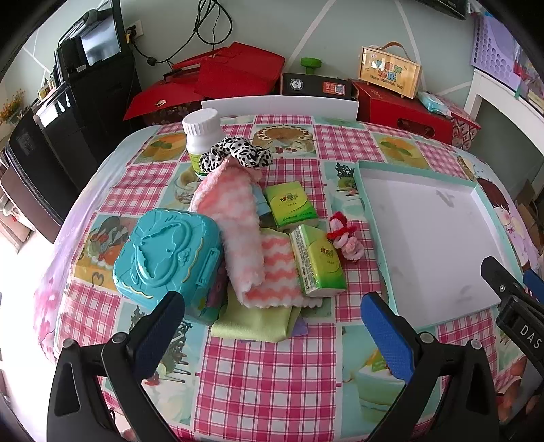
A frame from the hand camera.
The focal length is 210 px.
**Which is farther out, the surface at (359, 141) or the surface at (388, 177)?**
The surface at (359, 141).

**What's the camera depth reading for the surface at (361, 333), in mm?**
Around 170 millimeters.

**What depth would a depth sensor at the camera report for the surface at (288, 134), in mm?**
Around 365 millimeters.

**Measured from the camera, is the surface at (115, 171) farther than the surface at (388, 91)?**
No.

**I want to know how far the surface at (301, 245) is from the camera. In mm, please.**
Around 185 millimeters.

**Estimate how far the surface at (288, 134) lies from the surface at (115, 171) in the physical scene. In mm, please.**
Around 368 millimeters.

